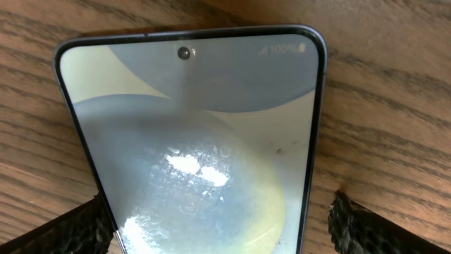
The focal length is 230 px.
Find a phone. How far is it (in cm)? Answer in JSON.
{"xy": [193, 102], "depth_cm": 7.1}
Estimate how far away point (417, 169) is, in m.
0.086
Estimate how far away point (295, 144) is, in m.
0.078
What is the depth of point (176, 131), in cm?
7.6
